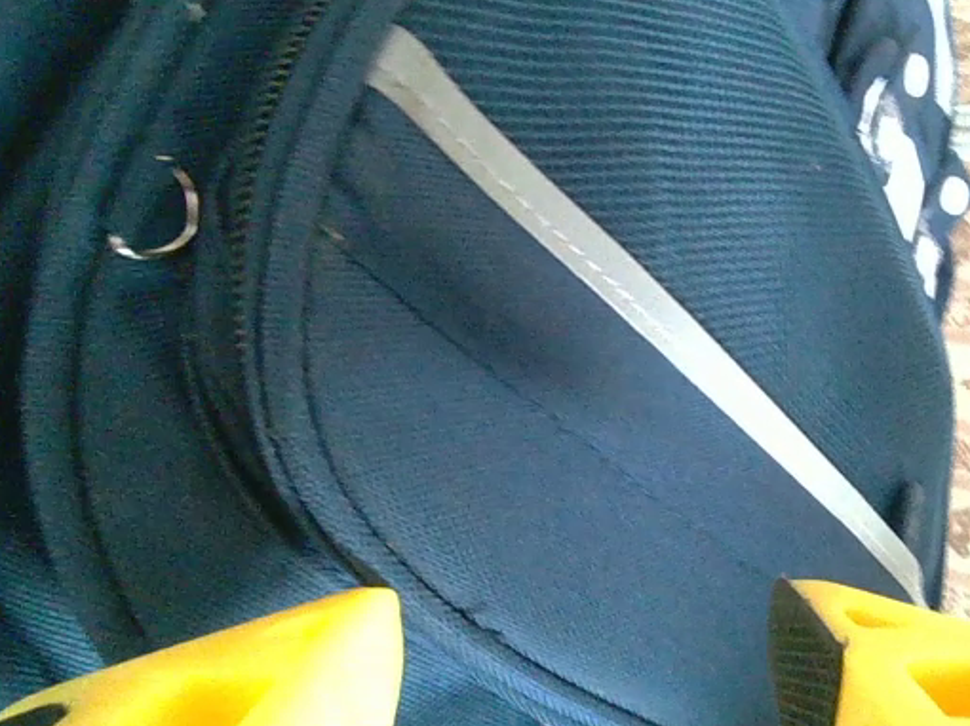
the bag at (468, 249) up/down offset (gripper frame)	3.9 cm up
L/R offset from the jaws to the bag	1.7 cm left
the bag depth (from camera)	10.3 cm
